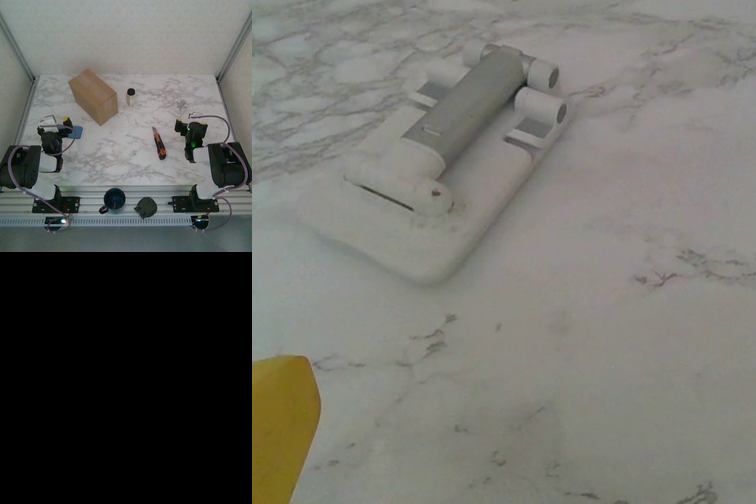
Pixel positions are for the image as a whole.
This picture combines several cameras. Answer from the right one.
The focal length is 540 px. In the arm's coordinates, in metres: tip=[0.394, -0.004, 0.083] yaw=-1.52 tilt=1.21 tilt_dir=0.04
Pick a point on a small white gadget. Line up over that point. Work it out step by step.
Small white gadget: pixel (450, 157)
Going straight down, the gripper lands at: (578, 497)
Error right in the image ≈ -0.049 m
Error up in the image ≈ 0.106 m
Image right, in the arm's axes = (cos(yaw), sin(yaw)) = (cos(-1.52), sin(-1.52)) = (0.051, -0.999)
Image up, in the arm's axes = (-sin(yaw), cos(yaw)) = (0.999, 0.051)
Move = error right × image right + error up × image up = -0.049 × (0.051, -0.999) + 0.106 × (0.999, 0.051) = (0.103, 0.054) m
Goal = tip + move = (0.394, -0.004) + (0.103, 0.054) = (0.497, 0.050) m
Length of the move = √(0.103² + 0.054²) = 0.116 m
Already lined up (within 0.02 m)? 0.116 ≥ 0.02, so no
